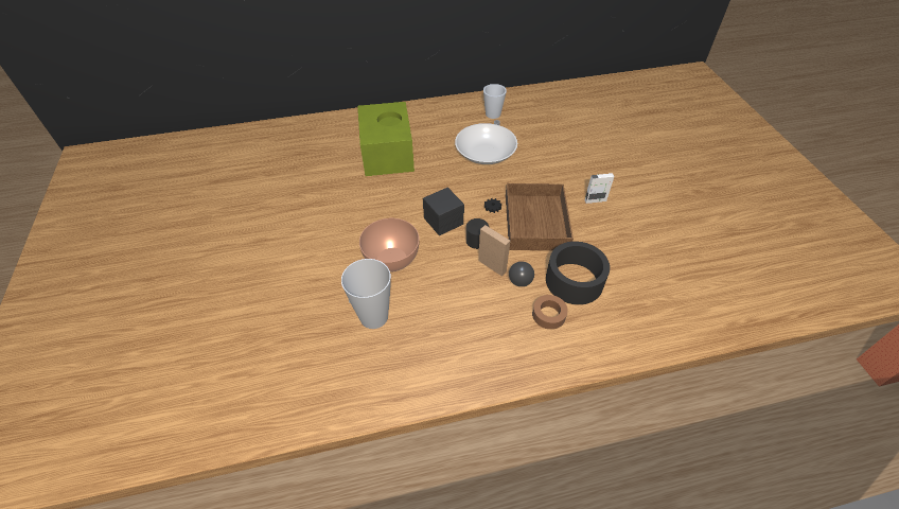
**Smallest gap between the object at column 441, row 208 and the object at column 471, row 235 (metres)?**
0.026

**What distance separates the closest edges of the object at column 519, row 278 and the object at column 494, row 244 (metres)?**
0.009

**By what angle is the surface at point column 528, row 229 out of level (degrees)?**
0

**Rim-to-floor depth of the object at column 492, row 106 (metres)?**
0.056

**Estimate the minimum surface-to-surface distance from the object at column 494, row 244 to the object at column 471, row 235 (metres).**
0.020

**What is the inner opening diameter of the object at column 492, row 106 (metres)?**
0.045

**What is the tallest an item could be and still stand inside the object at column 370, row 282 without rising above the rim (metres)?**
0.099

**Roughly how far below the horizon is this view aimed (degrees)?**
50

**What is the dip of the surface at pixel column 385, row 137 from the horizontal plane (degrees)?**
2

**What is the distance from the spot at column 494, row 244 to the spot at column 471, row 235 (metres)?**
0.073

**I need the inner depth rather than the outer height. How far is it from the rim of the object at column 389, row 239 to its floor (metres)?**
0.051

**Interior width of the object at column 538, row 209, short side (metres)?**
0.104

